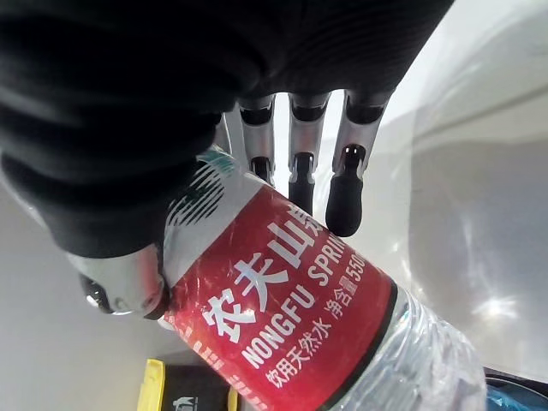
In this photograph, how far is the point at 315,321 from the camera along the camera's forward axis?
0.081 metres

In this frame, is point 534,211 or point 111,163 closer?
point 111,163

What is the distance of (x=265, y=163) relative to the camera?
5.96 inches

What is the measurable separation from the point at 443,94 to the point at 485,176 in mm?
57

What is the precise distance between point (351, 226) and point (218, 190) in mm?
64

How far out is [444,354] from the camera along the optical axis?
0.081 m

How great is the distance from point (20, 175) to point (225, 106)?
4.4 cm

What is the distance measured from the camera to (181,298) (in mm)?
90

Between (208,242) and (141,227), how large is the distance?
27 mm

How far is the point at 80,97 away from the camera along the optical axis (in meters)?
0.042

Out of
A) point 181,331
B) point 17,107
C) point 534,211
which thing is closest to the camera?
point 17,107

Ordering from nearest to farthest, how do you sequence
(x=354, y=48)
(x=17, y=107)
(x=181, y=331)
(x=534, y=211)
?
(x=17, y=107)
(x=354, y=48)
(x=181, y=331)
(x=534, y=211)

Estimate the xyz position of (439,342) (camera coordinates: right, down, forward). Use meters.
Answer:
(0.054, 0.041, 0.082)

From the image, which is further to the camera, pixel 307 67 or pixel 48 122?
pixel 307 67

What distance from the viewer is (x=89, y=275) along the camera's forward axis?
7.5cm

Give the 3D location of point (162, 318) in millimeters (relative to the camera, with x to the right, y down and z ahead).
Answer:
(-40, 39, 97)

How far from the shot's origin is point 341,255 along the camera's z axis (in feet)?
0.307

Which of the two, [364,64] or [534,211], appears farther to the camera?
[534,211]

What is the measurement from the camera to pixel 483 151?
0.158 metres

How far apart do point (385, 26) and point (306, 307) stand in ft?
0.258

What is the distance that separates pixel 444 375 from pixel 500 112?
14.6 centimetres

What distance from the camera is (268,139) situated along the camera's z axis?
0.483 feet

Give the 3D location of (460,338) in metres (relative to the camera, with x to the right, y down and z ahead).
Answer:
(0.065, 0.042, 0.088)
